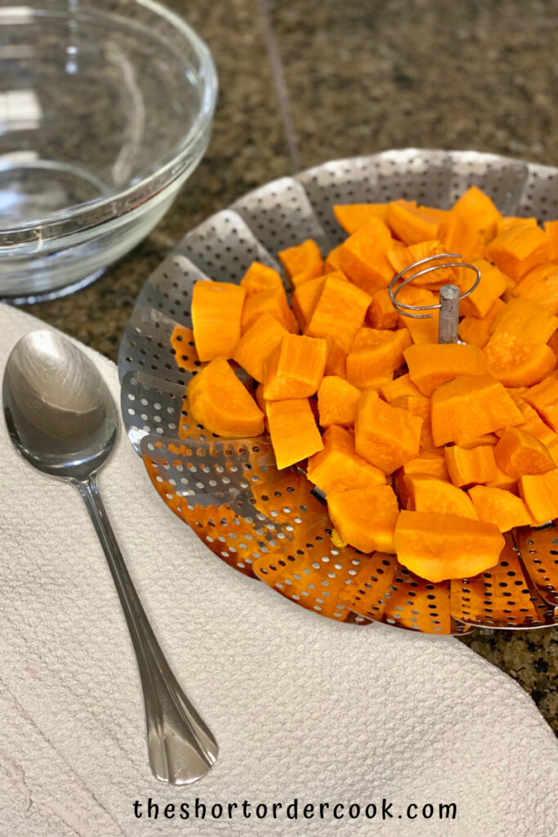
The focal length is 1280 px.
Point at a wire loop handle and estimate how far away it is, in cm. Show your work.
Position in the image: (422, 273)
Endpoints: (392, 302), (466, 262)
Apparent span = √((466 - 392)² + (302 - 262)²) = 84 px
Physical span ≈ 3.6 cm
Depth = focal length × physical span / apparent span = 1280 × 3.6 / 84 = 54.9 cm
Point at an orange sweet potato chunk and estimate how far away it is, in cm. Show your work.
Position in the image: (446, 545)
Endpoints: (393, 539), (501, 551)
Apparent span = √((501 - 393)² + (551 - 539)²) = 109 px
Physical span ≈ 4.1 cm
Depth = focal length × physical span / apparent span = 1280 × 4.1 / 109 = 48.1 cm
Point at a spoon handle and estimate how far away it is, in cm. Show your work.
Position in the image: (160, 683)
Endpoints: (87, 480), (193, 781)
Apparent span = √((193 - 87)² + (781 - 480)²) = 319 px
Physical span ≈ 11.8 cm
Depth = focal length × physical span / apparent span = 1280 × 11.8 / 319 = 47.3 cm
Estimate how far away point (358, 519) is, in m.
0.496
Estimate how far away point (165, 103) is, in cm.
71.9
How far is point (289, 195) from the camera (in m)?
0.635
